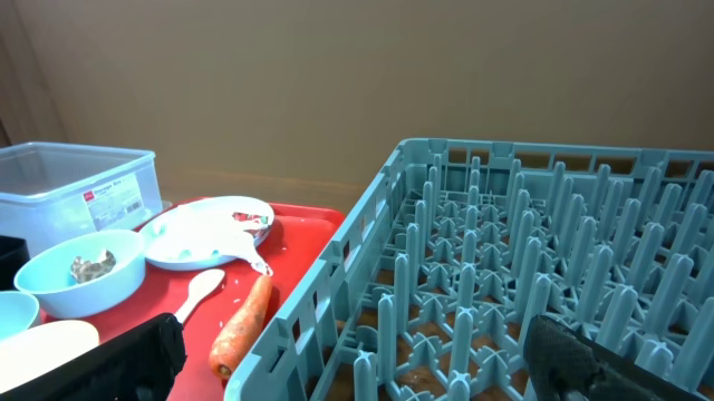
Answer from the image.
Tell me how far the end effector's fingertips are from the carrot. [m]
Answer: 0.243 m
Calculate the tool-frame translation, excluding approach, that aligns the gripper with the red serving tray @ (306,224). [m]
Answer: left 0.072 m; down 0.185 m
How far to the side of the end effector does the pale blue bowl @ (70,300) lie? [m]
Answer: left 0.278 m
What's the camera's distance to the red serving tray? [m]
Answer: 0.535 m
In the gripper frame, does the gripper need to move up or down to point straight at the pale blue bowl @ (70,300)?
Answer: down
